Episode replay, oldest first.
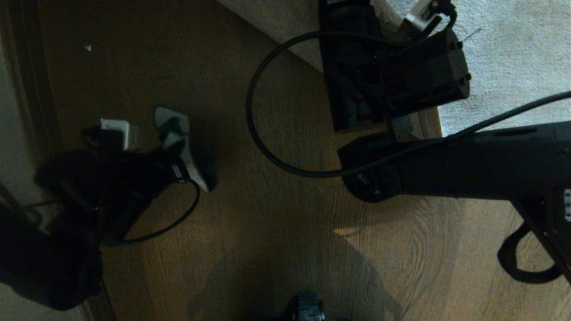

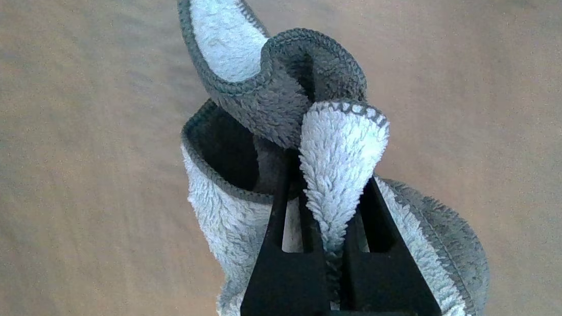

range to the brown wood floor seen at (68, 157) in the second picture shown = 20 cm
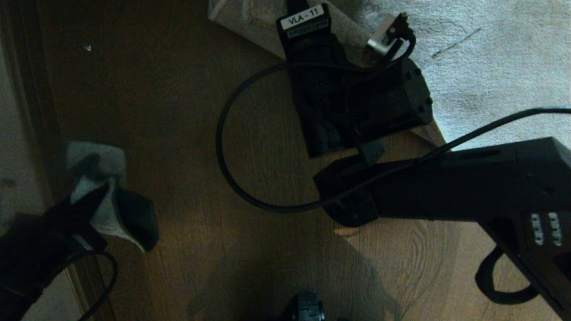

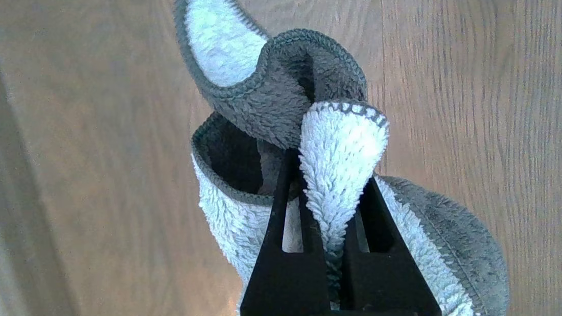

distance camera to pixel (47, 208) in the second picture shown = 20 cm
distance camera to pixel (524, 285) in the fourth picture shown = 37 cm
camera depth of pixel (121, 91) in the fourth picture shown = 32 cm
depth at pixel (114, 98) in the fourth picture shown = 33 cm
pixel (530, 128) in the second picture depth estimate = 22 cm
